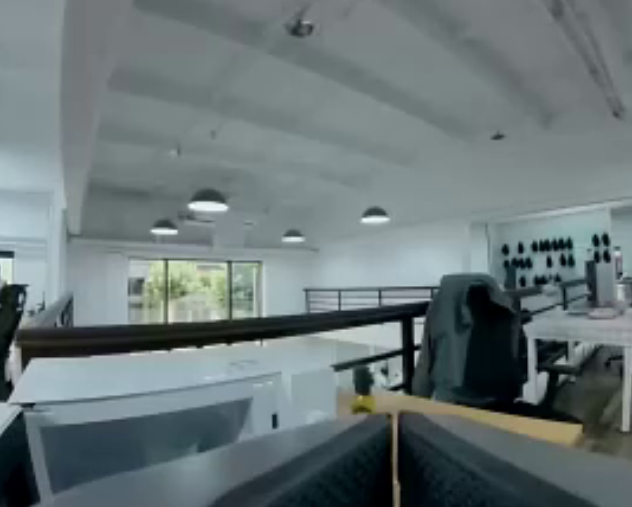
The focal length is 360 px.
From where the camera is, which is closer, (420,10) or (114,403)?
(114,403)

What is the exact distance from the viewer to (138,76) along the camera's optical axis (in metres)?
4.468

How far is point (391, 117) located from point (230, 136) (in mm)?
2759

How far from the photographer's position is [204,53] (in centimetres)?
405.7

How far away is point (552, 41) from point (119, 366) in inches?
196.61

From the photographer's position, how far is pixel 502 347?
5.778 ft

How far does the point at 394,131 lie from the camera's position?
6.189 meters

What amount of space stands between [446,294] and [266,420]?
4.800ft

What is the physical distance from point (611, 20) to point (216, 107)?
529.6 centimetres

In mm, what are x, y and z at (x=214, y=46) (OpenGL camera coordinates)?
(-1283, 2425, -3939)

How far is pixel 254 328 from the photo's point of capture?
1341 mm

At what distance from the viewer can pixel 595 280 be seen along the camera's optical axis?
4.725m

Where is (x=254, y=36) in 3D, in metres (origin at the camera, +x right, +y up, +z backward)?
(-0.777, 2.444, -3.763)

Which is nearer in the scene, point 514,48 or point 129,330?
point 129,330

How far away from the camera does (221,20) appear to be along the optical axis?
11.549 feet

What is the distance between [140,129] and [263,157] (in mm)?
2329

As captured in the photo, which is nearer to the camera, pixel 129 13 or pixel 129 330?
pixel 129 330

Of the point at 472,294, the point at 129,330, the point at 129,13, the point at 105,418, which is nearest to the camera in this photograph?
the point at 105,418

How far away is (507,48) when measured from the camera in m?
3.616

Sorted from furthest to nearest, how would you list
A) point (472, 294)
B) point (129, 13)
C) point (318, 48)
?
point (318, 48) > point (129, 13) > point (472, 294)

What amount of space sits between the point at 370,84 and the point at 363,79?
5.54 inches

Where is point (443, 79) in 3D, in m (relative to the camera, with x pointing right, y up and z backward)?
(1.743, 2.500, -4.542)

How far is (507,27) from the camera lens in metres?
3.235
